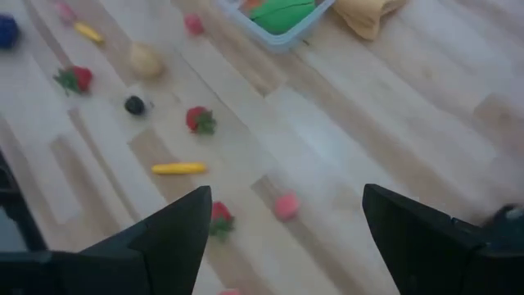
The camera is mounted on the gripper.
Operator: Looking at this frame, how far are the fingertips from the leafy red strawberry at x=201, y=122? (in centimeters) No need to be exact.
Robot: ~24 cm
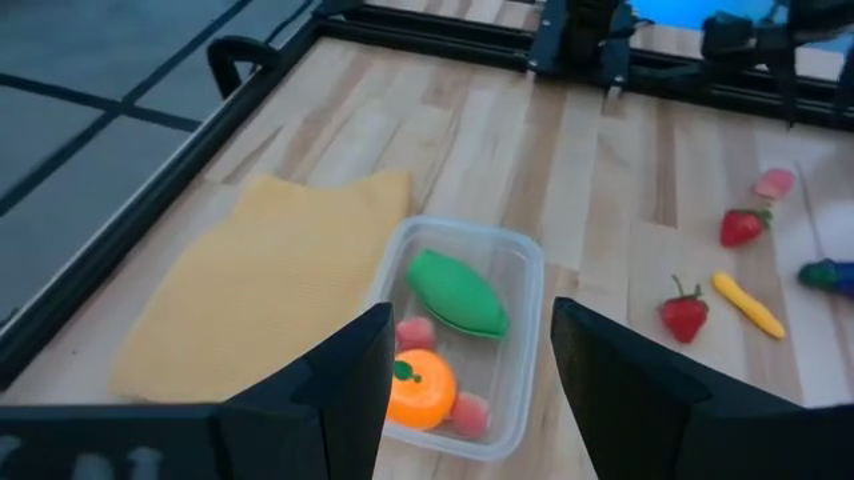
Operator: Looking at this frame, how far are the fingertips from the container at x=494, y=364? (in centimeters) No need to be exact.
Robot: ~25 cm
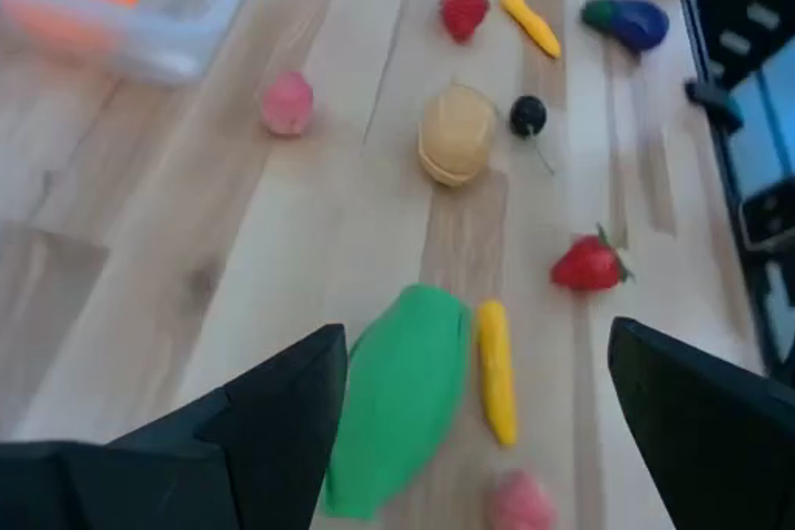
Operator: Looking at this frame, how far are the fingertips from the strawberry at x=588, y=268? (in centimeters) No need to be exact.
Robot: ~18 cm
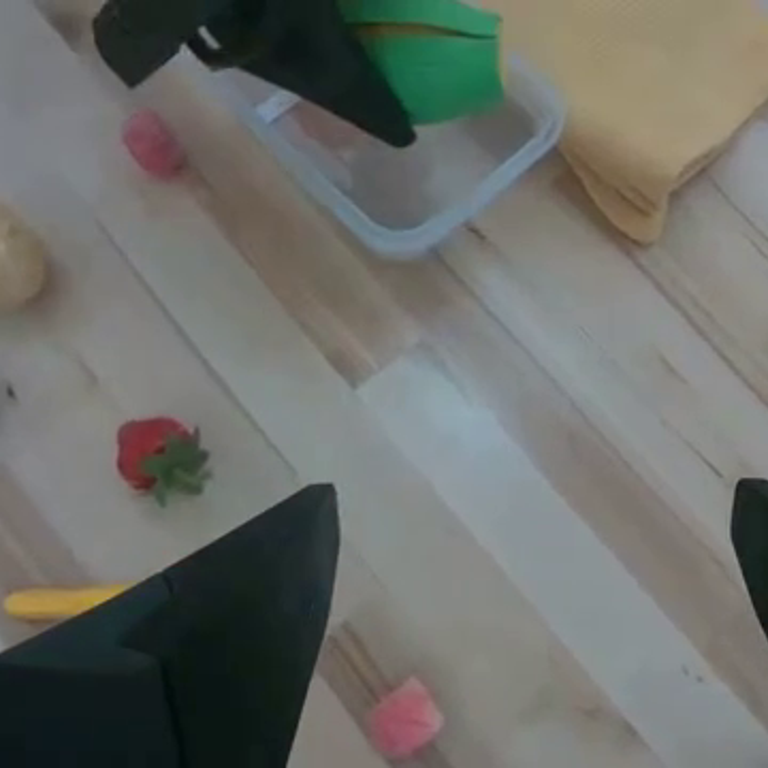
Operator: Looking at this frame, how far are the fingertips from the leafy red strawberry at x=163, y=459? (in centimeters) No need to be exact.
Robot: ~22 cm
